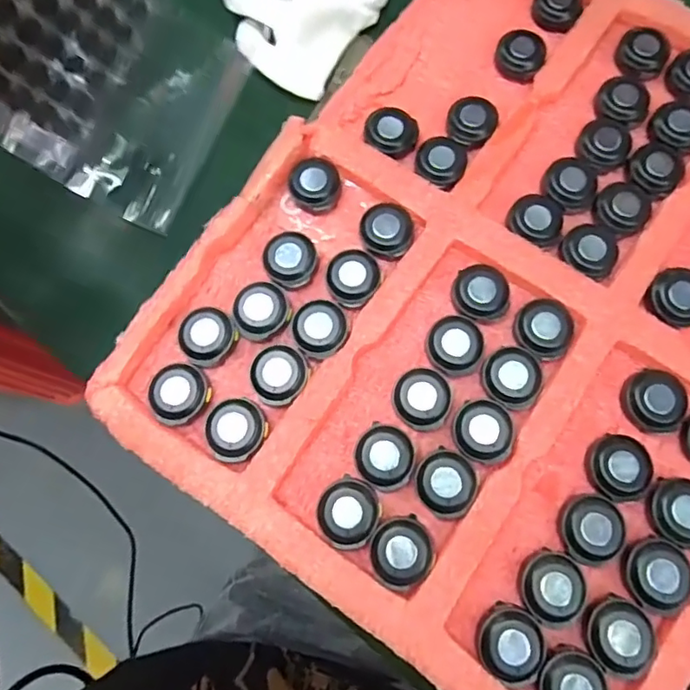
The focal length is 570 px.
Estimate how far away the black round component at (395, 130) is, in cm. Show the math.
Opposite edges: (364, 133), (418, 133)
Actual size ≈ 3.1 cm
Size in pixels = 418 - 364 = 54 px
Depth = focal length · actual size / size in pixels = 570 · 3.1 / 54 = 32.7 cm
